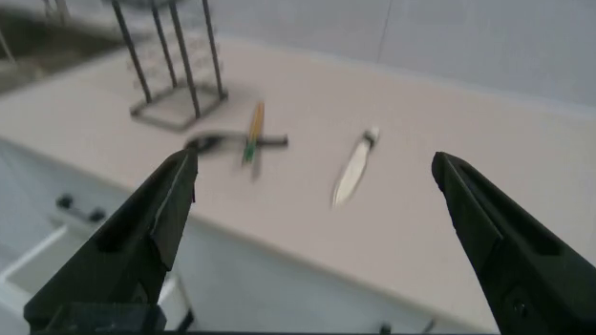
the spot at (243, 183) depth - 46.6 cm
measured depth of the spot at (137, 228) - 8.2 cm
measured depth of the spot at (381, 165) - 55.5 cm
